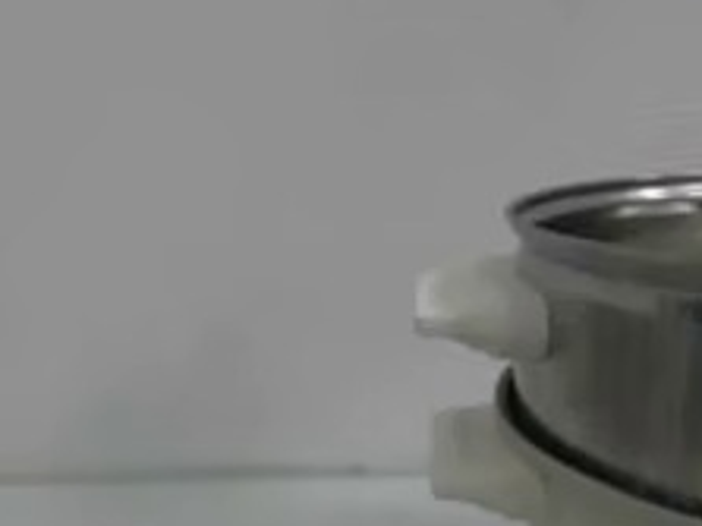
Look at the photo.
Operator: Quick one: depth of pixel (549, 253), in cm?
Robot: approximately 33.8 cm
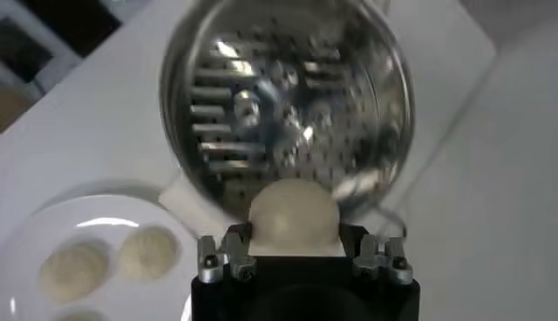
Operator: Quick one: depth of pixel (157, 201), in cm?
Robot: approximately 47.2 cm
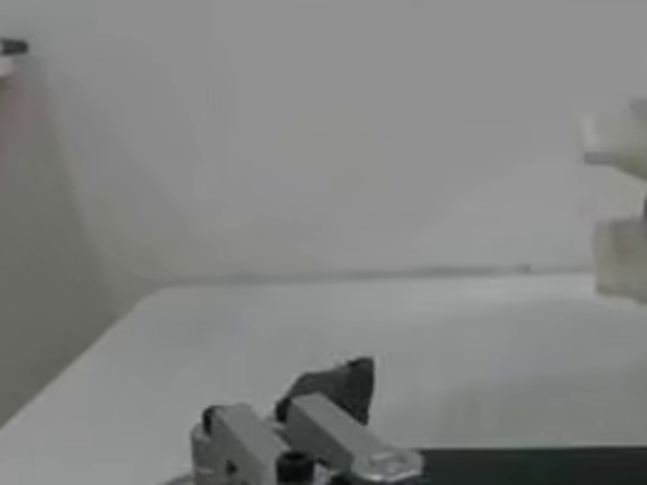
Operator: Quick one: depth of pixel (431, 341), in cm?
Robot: approximately 60.2 cm
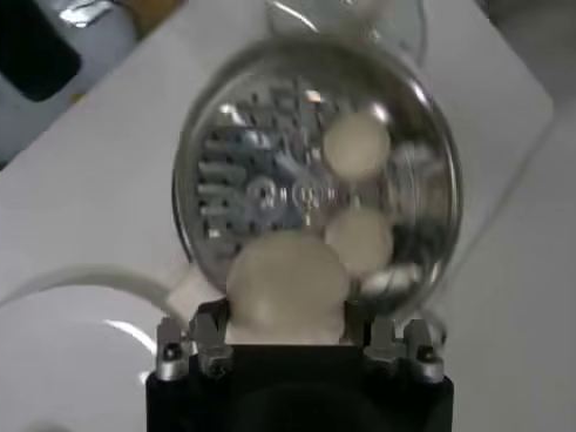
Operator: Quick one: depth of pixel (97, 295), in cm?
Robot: approximately 46.8 cm
